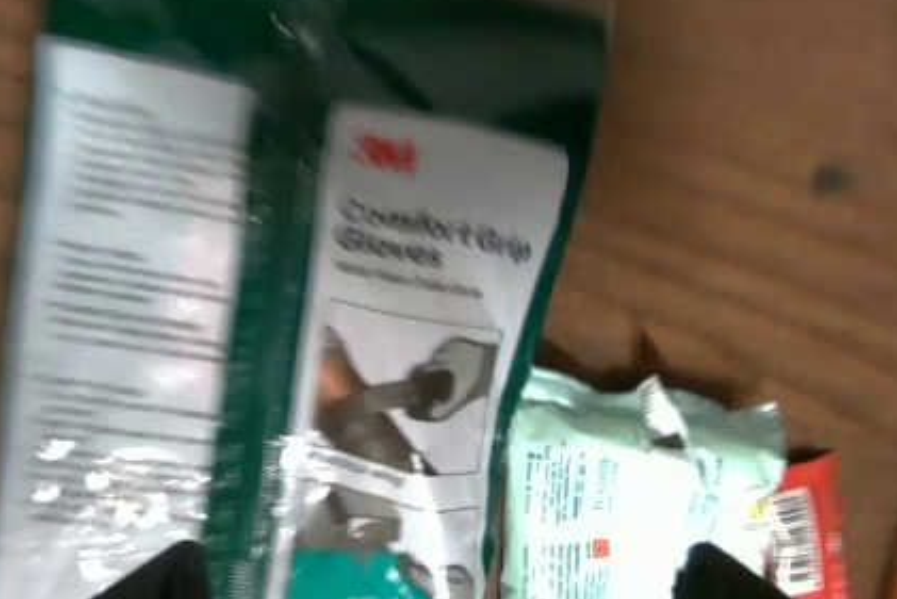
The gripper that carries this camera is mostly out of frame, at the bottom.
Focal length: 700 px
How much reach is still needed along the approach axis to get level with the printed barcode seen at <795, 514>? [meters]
0.098m in the pointing direction.

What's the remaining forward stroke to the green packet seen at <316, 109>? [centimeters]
10.2cm from the fingertips.

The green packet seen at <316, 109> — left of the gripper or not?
Yes.

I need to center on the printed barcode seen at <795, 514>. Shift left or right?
Right.

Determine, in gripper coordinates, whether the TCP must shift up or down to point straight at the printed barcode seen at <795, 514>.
It's down in the gripper's frame.

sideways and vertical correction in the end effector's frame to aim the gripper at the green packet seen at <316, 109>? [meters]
It's 0.028m left and 0.048m up in the gripper's frame.

